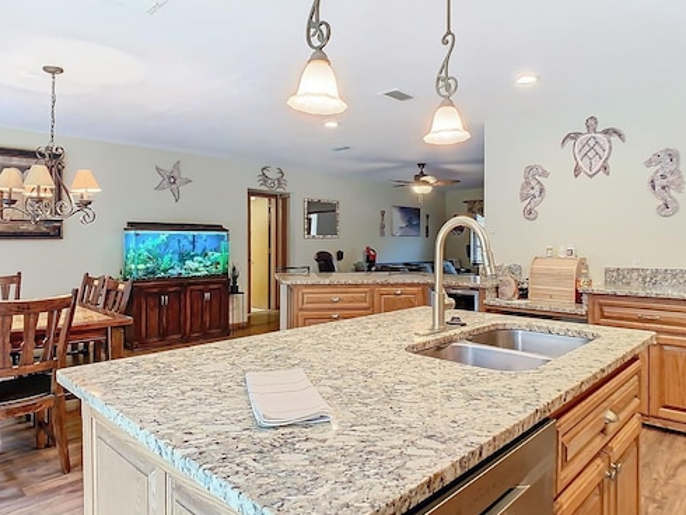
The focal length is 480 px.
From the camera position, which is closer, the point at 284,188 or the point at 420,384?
the point at 420,384

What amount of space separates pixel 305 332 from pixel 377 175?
6726 mm

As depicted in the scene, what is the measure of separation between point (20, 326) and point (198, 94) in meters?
2.04

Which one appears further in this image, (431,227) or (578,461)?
(431,227)

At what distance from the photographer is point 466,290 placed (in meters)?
3.95

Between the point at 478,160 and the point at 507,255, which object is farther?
the point at 478,160

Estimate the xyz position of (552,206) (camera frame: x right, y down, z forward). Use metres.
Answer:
(1.78, -0.44, 4.17)

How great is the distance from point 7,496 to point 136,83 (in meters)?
2.62

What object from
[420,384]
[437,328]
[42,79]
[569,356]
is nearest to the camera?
[420,384]

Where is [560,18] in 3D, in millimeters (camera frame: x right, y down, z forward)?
(1076, -1184, 2434)

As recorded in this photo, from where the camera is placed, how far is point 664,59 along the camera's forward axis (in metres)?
3.00

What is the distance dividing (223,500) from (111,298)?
3.23 metres

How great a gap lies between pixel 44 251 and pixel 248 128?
2535 millimetres

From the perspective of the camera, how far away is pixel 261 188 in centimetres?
705

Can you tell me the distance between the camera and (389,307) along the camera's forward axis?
4.08m

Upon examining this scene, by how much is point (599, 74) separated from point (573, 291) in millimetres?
1531

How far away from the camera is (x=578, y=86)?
3472 millimetres

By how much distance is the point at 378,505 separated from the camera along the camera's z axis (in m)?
0.65

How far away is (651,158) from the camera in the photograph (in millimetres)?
3701

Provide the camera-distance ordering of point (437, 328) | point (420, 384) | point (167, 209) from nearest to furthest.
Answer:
point (420, 384), point (437, 328), point (167, 209)

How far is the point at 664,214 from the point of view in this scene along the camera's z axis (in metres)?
3.66

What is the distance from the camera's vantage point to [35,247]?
4.94 metres

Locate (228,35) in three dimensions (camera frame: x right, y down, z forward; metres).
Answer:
(-0.62, -1.20, 2.60)
